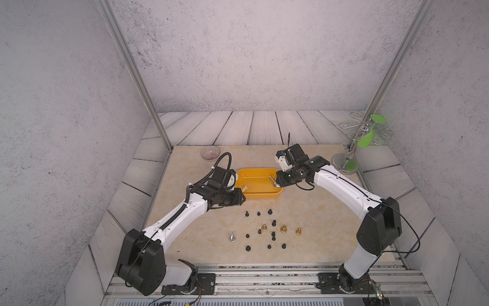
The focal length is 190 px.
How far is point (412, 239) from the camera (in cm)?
81.7
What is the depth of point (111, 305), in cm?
70.8
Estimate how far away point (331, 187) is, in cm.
55.6
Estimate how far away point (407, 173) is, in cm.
83.7
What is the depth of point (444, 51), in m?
0.669
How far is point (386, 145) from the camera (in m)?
0.959
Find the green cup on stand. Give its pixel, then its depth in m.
(364, 142), 1.014 m
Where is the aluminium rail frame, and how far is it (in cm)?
(390, 284), 75.7 cm
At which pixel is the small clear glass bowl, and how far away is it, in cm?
(210, 153), 118.3 cm
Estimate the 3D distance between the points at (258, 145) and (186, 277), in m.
0.844
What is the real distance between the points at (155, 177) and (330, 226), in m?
0.971
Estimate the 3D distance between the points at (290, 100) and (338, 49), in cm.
30.5
